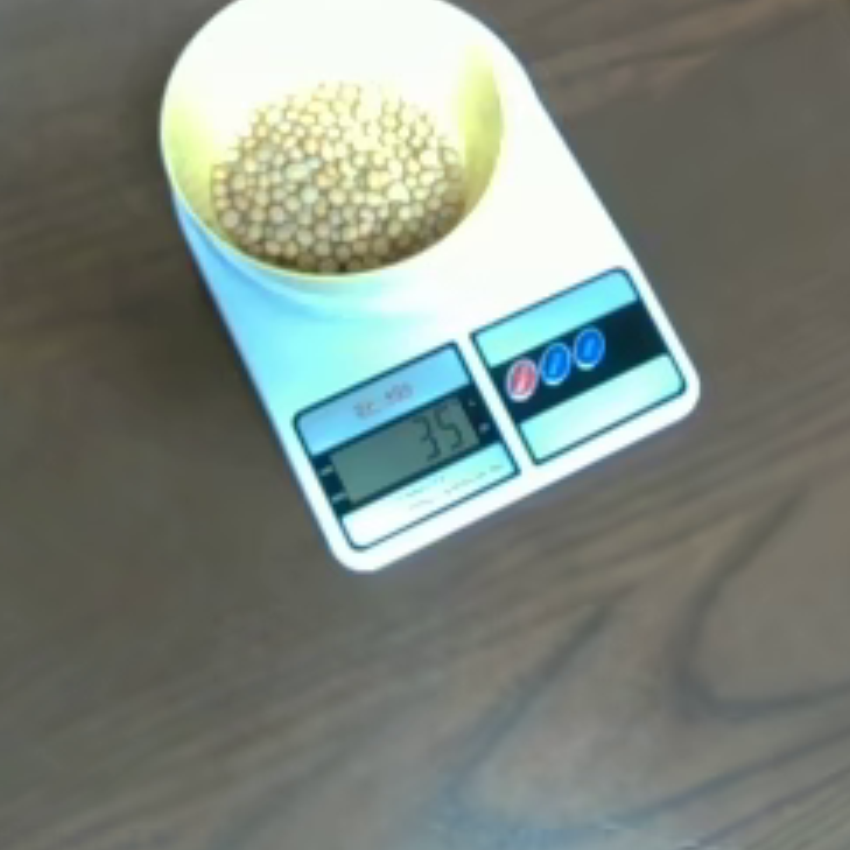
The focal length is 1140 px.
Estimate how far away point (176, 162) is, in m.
0.382
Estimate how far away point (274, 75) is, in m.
0.423
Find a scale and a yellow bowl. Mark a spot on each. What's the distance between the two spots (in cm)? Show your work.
Scale: pixel (473, 369), depth: about 42.4 cm
Yellow bowl: pixel (334, 26), depth: about 41.6 cm
Offset in the image plane: about 13.6 cm
Depth offset = 42.4 - 41.6 = 0.8 cm
Straight-line distance = sqrt(offset in the image plane^2 + depth offset^2) = sqrt(13.6^2 + 0.8^2) = 13.6 cm
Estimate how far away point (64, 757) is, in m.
0.388
